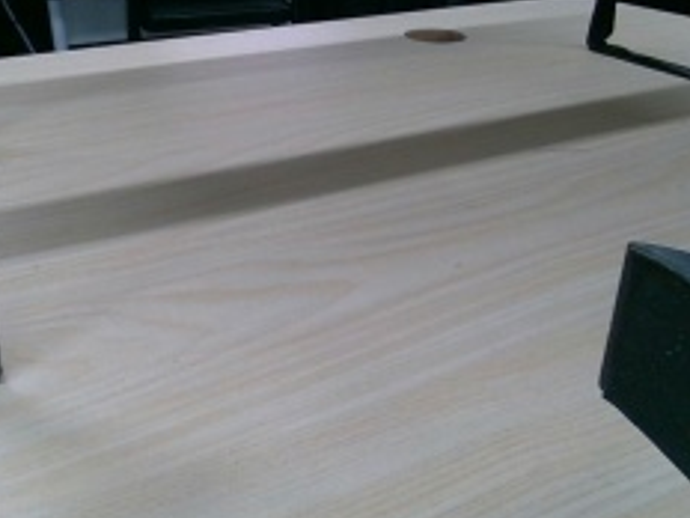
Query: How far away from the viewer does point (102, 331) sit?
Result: about 19.9 cm
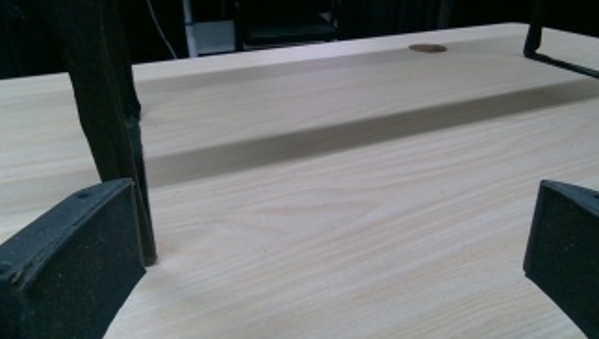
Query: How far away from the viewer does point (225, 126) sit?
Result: about 32.2 cm
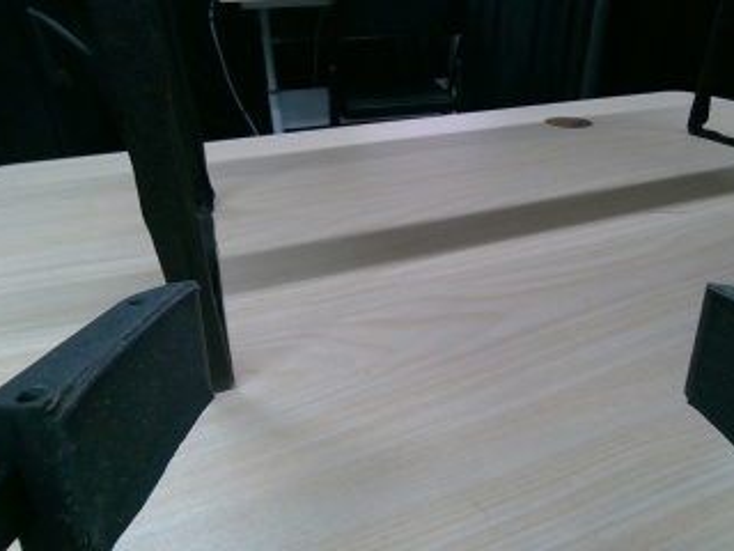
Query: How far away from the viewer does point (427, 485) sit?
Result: about 15.0 cm
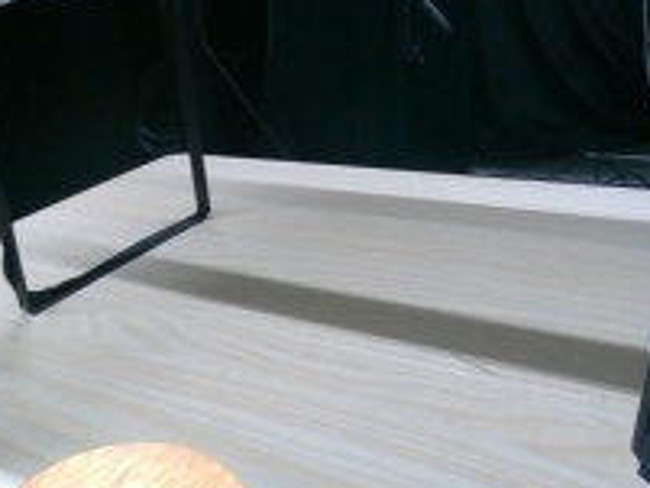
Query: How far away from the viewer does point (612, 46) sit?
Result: about 222.2 cm
